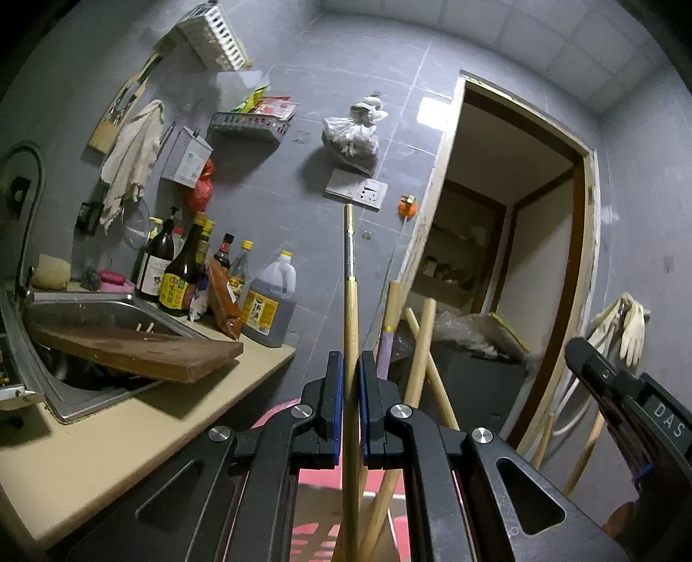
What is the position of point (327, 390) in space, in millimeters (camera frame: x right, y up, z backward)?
(-7, -35, -90)

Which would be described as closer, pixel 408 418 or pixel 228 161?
pixel 408 418

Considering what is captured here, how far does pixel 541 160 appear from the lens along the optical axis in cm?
118.8

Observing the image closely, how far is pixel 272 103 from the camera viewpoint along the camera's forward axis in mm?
695

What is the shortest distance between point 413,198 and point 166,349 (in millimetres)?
694

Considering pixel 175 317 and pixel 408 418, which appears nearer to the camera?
pixel 408 418

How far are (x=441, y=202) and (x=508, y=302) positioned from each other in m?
0.989

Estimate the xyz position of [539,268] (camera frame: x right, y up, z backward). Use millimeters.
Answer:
(1157, 144, -1299)

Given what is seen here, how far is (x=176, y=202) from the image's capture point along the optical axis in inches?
26.91

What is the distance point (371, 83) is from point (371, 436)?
1.062 meters

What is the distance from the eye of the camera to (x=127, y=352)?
227mm

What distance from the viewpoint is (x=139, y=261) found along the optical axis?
585 millimetres

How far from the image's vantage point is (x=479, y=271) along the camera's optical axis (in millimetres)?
1983

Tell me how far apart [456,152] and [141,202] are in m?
1.921

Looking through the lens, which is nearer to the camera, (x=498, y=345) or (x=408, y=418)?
(x=408, y=418)

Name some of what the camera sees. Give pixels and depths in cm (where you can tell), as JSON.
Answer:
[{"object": "wooden board", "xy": [139, 350]}, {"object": "pink slotted holder", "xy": [316, 532]}, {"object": "steel sink", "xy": [79, 370]}, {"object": "beige counter", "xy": [130, 432]}, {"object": "long wooden chopstick", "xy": [350, 303], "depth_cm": 14.1}]

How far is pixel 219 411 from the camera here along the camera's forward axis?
306mm

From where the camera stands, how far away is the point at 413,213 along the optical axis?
731 mm
